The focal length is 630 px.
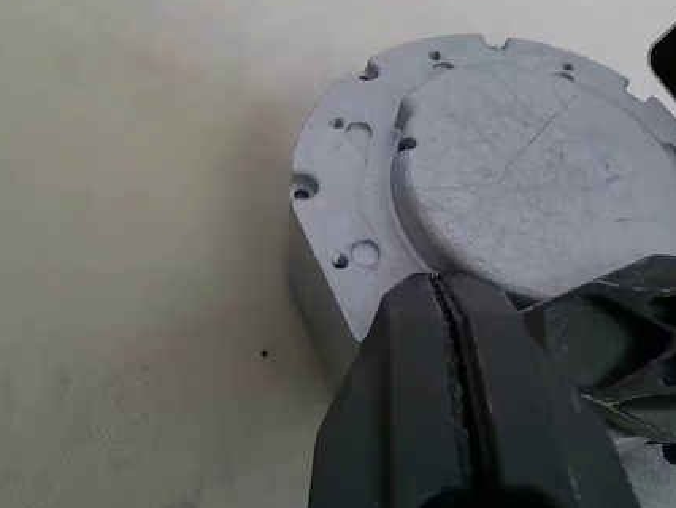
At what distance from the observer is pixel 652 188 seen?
0.123 metres

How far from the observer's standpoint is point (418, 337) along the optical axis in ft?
0.235

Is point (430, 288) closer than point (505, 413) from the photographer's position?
No

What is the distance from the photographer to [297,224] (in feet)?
0.367

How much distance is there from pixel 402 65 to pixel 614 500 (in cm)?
10.0

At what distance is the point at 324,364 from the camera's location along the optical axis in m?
0.127

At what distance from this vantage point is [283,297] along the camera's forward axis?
134 mm

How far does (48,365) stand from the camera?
108 mm

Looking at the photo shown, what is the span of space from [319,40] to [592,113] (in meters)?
0.086

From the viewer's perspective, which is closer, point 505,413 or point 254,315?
point 505,413

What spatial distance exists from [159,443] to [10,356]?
2.9cm

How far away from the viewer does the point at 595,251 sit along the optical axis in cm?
11.2

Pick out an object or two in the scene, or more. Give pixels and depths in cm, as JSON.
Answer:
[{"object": "motor housing", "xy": [540, 172], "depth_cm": 12.0}]

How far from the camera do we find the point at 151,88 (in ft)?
0.484

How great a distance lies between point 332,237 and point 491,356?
4.8 centimetres

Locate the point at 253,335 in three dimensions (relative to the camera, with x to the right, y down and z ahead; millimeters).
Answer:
(-17, 16, 126)

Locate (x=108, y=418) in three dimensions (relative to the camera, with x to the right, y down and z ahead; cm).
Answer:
(-3.9, 2.8, 10.8)

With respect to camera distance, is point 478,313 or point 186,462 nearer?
point 478,313
